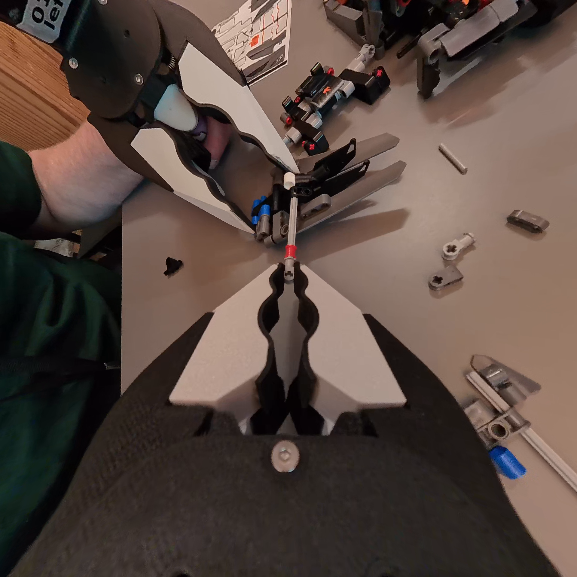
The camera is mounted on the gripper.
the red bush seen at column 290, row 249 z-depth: 0.150 metres.
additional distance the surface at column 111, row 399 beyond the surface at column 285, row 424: 0.105 metres.
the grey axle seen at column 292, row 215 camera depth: 0.156 metres.
